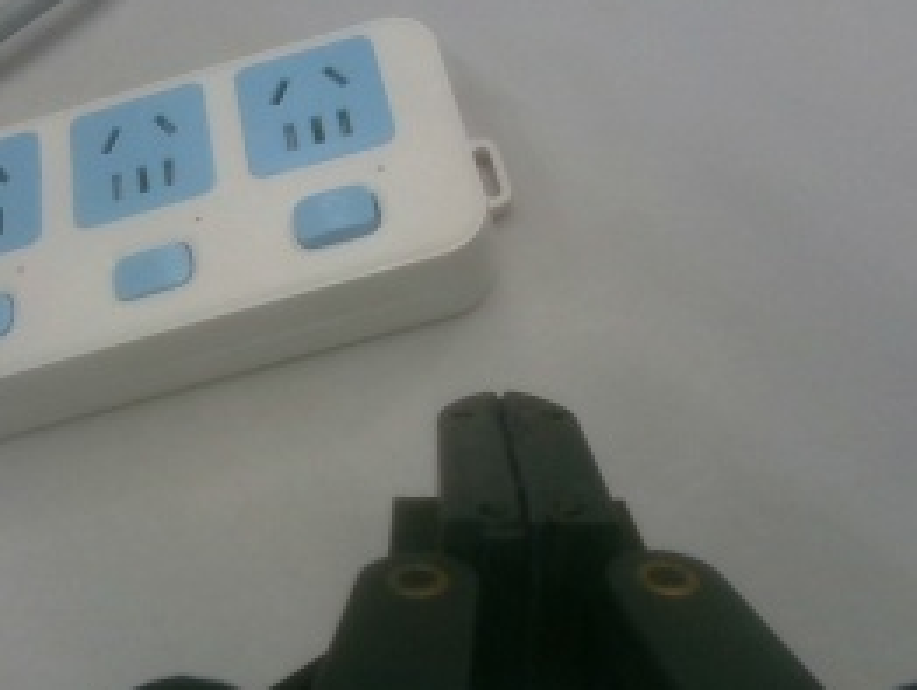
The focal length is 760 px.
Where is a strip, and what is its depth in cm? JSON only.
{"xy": [127, 229], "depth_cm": 17.0}
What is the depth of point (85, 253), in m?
0.169
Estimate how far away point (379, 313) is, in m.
0.173
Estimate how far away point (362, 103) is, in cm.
17.5
